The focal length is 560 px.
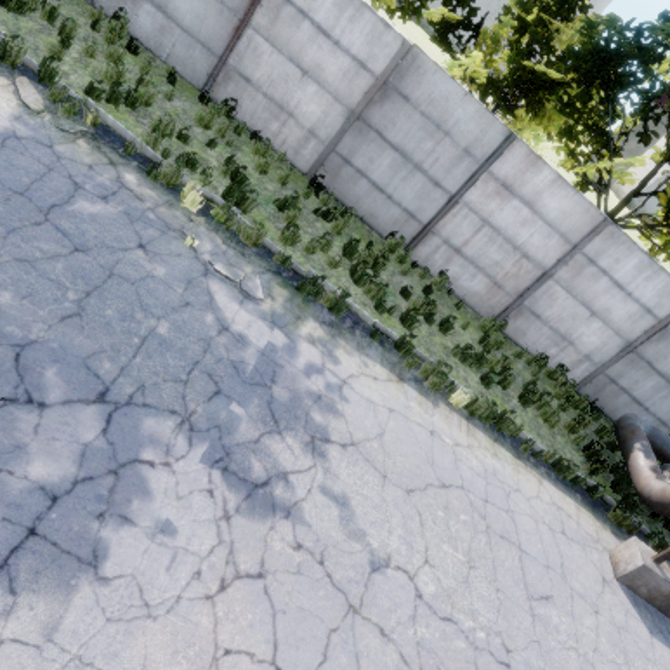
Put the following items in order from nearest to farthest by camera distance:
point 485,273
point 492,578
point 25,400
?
point 25,400
point 492,578
point 485,273

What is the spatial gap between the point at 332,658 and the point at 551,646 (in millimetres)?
3622

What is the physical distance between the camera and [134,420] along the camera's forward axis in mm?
5920

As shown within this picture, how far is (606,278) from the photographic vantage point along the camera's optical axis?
1252 centimetres

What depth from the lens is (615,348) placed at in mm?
13419

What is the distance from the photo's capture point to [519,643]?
7184mm

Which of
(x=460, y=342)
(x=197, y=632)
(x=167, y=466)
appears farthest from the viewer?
(x=460, y=342)

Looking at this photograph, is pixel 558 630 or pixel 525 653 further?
pixel 558 630

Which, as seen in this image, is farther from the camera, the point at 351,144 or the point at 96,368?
the point at 351,144

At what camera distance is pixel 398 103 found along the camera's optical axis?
11446mm

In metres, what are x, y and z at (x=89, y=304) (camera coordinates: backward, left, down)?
(-6.53, 2.76, -0.37)

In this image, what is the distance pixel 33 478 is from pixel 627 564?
30.1ft

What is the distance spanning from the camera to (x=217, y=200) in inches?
373

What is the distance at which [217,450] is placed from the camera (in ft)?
20.7

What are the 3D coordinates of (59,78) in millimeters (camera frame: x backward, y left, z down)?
(-8728, 4258, -4021)

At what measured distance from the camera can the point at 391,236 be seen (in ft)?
42.6

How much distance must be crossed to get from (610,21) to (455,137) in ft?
14.0

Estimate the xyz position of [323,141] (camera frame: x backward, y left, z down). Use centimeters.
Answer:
(-1214, 22, -435)

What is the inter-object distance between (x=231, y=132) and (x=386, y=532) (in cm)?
878

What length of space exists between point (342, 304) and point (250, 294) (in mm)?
1730

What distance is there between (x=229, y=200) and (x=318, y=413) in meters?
4.06

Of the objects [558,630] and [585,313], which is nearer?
[558,630]

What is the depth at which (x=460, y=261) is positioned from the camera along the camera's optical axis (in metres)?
13.0
